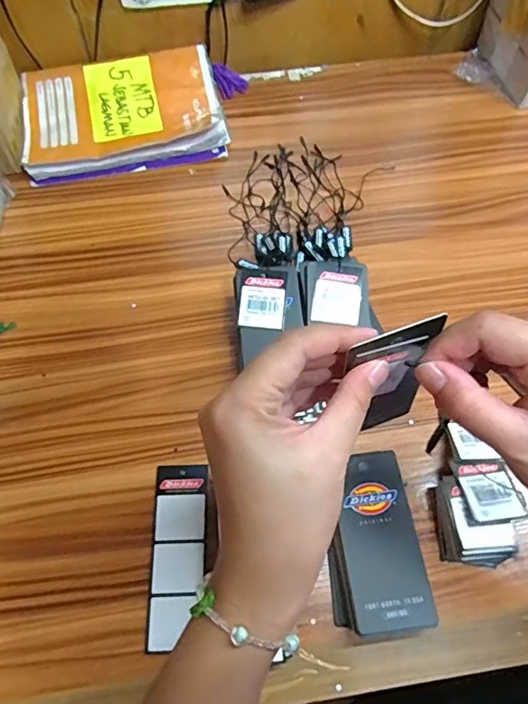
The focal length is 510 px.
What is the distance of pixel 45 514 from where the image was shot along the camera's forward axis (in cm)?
36.3

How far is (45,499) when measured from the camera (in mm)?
368

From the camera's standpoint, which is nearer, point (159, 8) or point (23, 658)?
point (23, 658)

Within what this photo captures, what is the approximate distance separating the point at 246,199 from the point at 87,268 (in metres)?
0.17

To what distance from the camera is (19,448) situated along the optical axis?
0.39 metres

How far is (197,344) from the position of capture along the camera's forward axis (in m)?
0.43

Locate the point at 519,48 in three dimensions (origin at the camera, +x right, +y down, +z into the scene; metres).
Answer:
(0.273, -0.323, 0.543)

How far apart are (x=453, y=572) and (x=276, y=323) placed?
0.22 meters

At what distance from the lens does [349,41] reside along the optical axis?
606 millimetres

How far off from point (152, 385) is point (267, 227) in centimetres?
18.8

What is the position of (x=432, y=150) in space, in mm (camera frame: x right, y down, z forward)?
(176, -211, 533)

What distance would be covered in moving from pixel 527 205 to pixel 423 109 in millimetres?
162

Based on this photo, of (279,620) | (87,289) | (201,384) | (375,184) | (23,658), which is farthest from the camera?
(375,184)

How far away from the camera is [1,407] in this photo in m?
0.40

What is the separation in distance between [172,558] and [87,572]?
2.31 inches

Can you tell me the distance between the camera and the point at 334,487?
0.21 metres

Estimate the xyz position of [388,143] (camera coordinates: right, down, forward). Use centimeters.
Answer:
(13.2, -22.1, 54.0)

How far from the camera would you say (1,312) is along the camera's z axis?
437 mm

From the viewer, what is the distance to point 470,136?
0.54m

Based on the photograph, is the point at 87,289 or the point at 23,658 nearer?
the point at 23,658

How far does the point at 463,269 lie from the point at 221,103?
31.7cm

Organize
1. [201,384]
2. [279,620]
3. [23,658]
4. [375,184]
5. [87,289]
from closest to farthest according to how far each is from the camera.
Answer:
[279,620]
[23,658]
[201,384]
[87,289]
[375,184]

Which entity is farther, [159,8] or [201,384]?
[159,8]
